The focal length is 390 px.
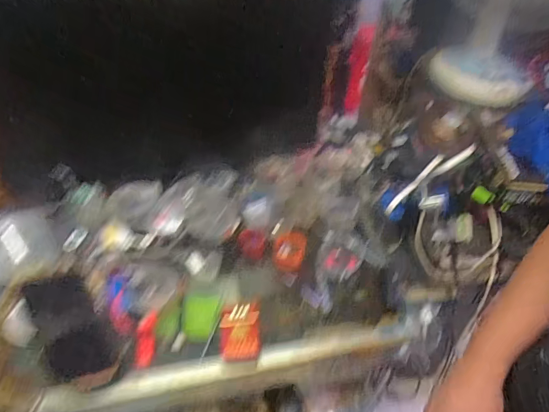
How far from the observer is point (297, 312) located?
786mm

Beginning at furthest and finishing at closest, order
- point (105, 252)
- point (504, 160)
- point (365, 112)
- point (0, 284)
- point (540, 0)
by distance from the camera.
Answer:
1. point (365, 112)
2. point (540, 0)
3. point (504, 160)
4. point (105, 252)
5. point (0, 284)

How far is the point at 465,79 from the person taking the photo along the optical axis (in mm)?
1053

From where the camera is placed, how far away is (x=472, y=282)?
2.798ft

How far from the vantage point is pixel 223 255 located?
0.730 metres

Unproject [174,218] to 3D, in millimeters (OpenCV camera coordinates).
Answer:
(-175, 23, 726)

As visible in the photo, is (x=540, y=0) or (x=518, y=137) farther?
(x=540, y=0)

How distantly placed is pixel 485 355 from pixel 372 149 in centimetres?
62.3

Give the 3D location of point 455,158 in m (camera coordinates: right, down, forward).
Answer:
(0.415, -0.108, 0.860)

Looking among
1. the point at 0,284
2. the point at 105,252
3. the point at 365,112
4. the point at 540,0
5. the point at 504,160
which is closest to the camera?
the point at 0,284

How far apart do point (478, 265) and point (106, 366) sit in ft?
2.420

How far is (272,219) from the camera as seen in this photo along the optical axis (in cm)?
79.6

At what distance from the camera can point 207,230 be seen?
0.734m

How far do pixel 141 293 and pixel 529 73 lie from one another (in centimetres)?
113.3

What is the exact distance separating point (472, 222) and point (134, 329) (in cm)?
69.5

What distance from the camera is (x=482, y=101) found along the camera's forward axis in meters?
1.056

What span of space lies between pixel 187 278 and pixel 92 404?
0.222 m

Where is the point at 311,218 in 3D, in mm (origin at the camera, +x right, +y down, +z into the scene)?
(78, 26, 813)

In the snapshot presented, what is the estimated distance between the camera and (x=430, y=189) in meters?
0.864

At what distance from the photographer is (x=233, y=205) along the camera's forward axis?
76.9cm

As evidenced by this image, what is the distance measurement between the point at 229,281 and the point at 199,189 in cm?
19.8

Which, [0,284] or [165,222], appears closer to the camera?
[0,284]
